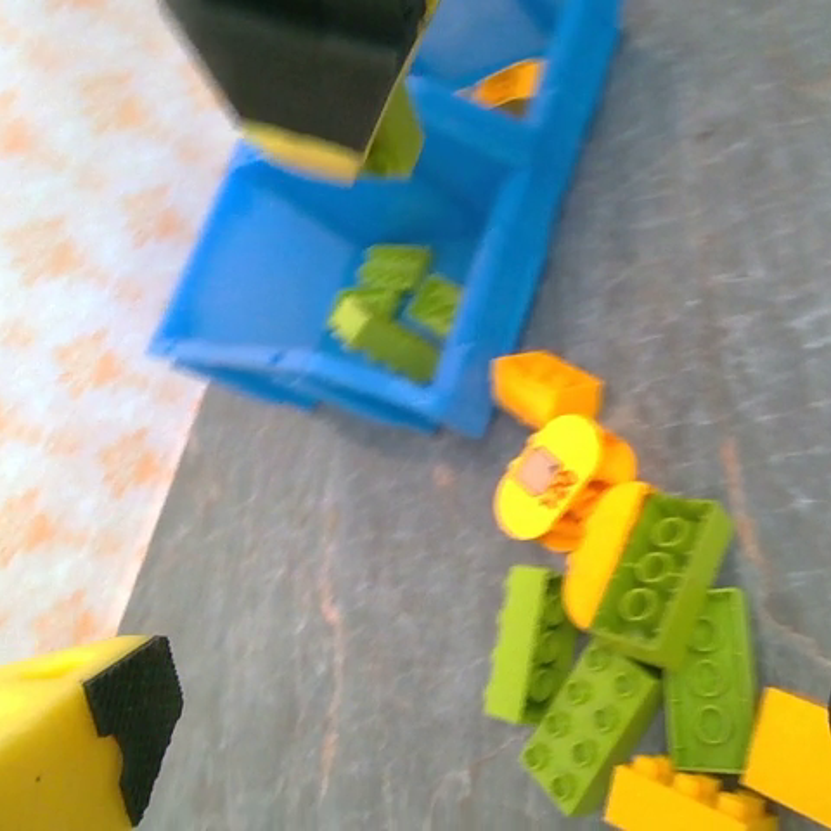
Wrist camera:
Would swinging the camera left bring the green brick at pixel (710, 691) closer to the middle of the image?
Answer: no
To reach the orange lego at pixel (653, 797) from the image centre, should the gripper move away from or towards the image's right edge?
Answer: towards
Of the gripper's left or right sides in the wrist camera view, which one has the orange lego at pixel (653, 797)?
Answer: right
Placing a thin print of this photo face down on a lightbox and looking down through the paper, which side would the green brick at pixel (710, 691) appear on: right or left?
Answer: left
